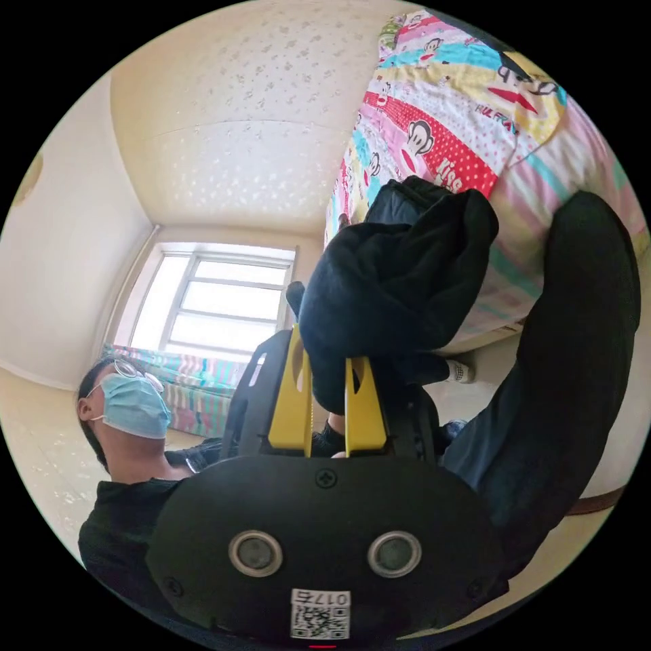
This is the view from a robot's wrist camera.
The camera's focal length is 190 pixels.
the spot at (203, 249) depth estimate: 6.7 ft
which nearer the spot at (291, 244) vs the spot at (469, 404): The spot at (469, 404)
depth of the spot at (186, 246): 6.4 ft
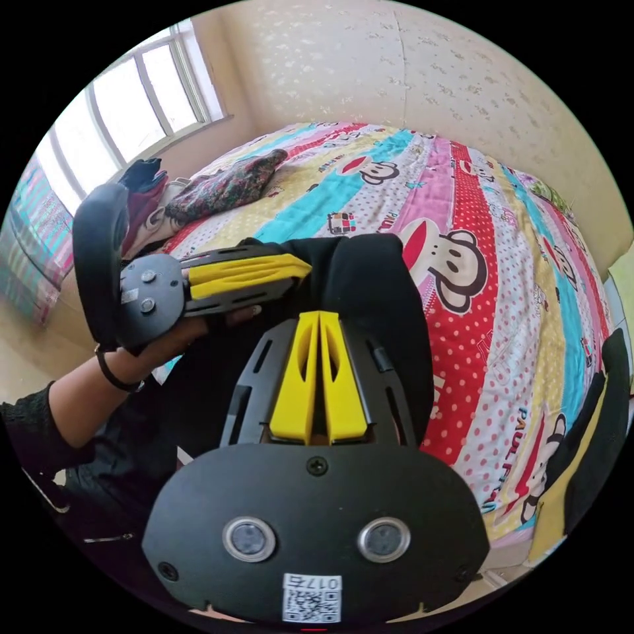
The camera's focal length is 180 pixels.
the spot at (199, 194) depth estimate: 1.3 ft
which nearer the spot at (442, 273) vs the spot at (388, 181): The spot at (442, 273)
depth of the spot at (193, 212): 1.3 ft
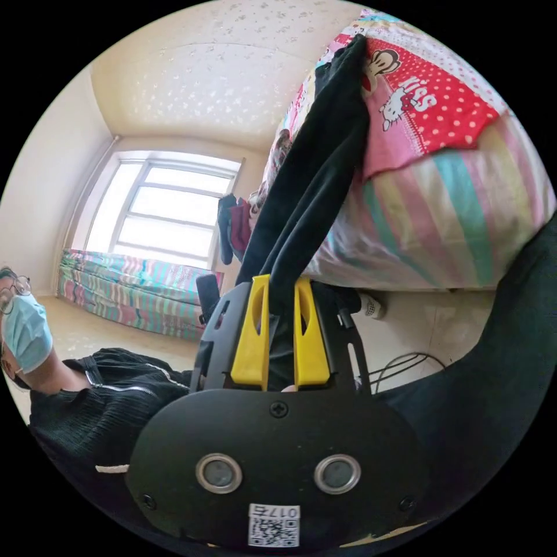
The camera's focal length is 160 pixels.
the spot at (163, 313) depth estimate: 3.9 ft
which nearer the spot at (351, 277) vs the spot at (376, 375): The spot at (351, 277)
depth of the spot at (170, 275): 4.4 ft
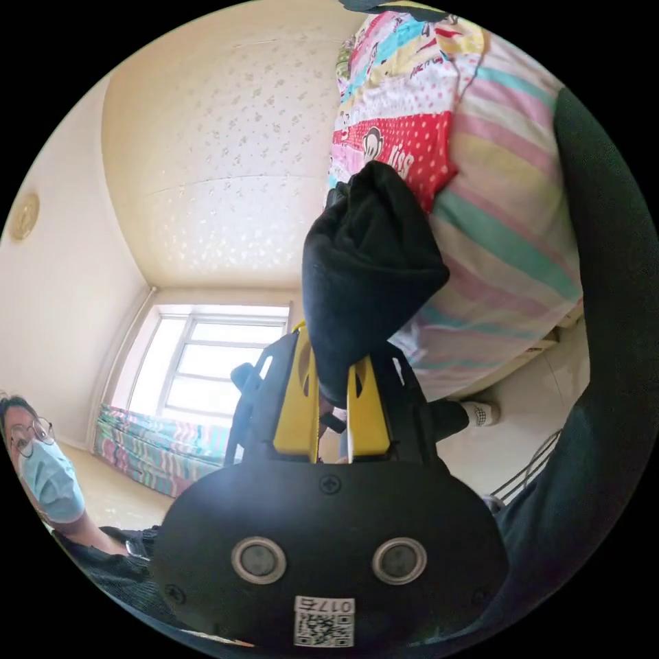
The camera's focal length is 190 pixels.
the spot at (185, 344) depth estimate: 6.5 ft
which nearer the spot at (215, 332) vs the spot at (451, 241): The spot at (451, 241)
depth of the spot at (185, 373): 5.8 ft
